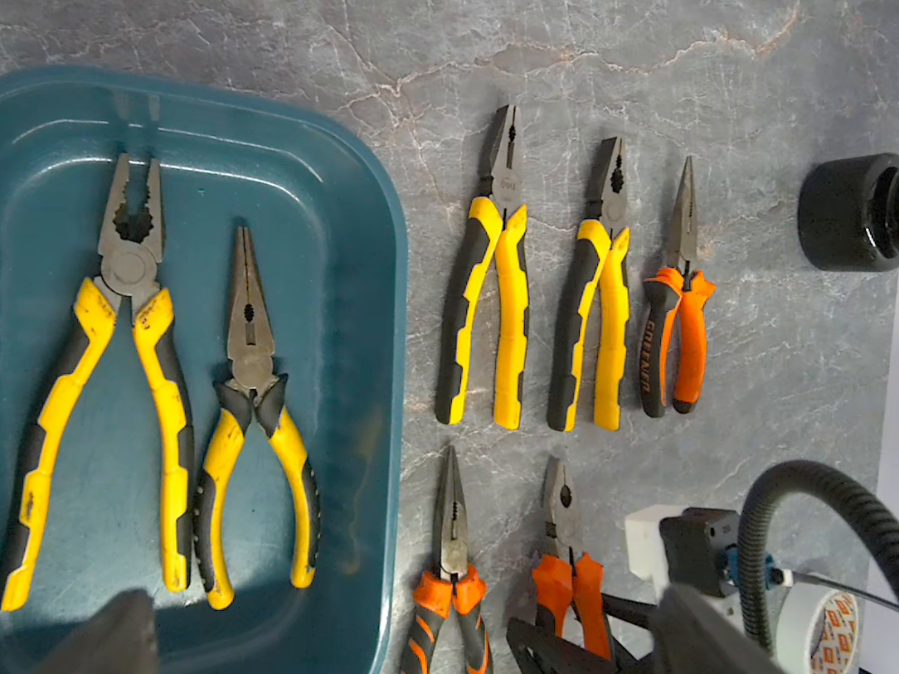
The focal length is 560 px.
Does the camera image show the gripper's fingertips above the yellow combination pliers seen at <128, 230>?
No
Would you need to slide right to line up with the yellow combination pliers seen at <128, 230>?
No
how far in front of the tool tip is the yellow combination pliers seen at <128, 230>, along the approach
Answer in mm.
160 mm
